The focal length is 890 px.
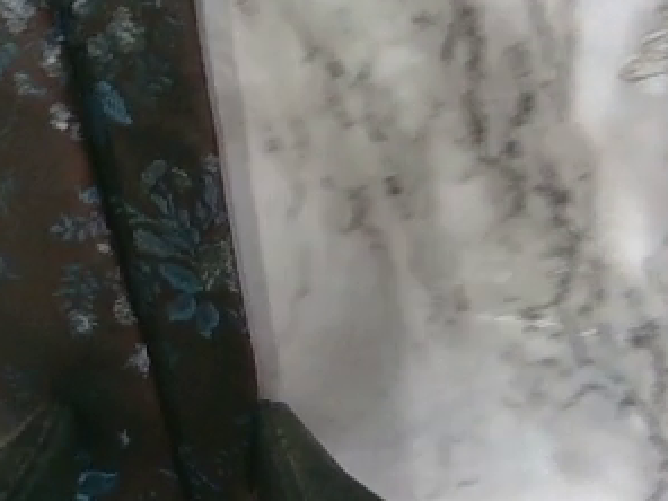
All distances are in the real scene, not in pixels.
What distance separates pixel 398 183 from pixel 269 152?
2.0 centimetres

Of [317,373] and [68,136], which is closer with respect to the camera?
[68,136]

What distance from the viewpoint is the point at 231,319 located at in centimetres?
13.9

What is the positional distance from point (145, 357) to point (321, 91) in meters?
0.049

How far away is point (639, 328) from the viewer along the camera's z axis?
14.3 cm

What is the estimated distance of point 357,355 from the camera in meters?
0.145

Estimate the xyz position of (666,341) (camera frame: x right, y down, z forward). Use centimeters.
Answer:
(5.0, 1.4, 14.3)

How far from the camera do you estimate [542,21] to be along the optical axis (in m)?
0.127

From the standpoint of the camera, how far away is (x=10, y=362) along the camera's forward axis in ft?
0.459

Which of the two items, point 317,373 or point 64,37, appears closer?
point 64,37

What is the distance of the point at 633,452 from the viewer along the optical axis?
0.493 ft

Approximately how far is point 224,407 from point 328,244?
1.26 inches

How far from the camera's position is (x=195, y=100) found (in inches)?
5.02

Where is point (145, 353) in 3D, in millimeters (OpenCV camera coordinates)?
(-30, 16, 138)

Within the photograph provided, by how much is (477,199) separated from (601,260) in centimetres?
2.1

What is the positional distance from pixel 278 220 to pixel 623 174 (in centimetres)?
5.0

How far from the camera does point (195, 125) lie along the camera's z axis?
12.9 cm

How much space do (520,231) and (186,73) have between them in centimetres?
5.4

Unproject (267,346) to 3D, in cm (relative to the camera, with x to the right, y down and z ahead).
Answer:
(-1.1, 1.6, 14.5)

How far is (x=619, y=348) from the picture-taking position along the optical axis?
0.471 ft
